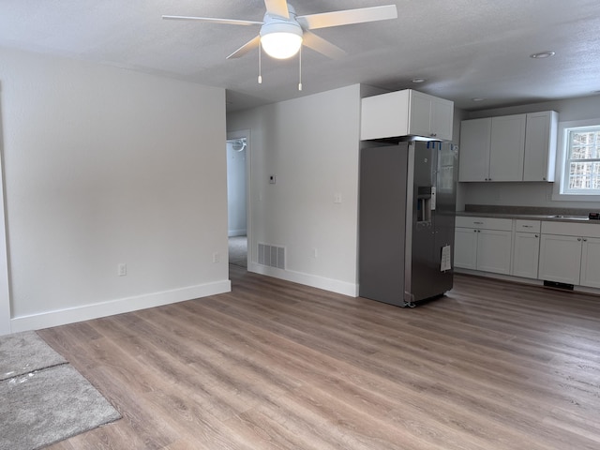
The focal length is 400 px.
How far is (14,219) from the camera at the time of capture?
11.2 ft

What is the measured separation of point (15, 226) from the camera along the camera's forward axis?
11.2 ft

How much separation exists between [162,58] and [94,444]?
3.03m

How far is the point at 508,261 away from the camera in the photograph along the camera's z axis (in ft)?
17.8

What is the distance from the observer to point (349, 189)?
4676mm

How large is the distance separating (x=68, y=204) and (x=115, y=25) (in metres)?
1.71

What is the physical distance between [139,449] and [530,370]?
2.58 metres

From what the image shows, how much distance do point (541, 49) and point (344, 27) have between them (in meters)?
1.74

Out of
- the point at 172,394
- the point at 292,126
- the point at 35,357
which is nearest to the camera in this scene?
the point at 172,394

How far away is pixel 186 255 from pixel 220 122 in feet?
5.31

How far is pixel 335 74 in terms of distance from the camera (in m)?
4.05

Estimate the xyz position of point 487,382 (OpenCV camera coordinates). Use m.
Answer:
(1.26, 1.05, 2.64)

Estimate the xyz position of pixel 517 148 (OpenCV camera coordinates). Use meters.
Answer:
(3.07, -1.08, 5.58)

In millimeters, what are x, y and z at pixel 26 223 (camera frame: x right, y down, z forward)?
(-2397, -12, 3469)

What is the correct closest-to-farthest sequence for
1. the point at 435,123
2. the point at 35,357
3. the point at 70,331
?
the point at 35,357 → the point at 70,331 → the point at 435,123

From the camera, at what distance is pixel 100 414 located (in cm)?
222

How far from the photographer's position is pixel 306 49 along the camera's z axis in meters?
3.29

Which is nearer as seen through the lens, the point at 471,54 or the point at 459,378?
the point at 459,378

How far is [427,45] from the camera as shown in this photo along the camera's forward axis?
10.5 feet

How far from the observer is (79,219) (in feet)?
12.2

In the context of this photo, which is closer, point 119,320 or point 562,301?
point 119,320

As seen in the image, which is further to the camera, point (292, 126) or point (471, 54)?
point (292, 126)

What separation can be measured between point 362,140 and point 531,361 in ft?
8.96
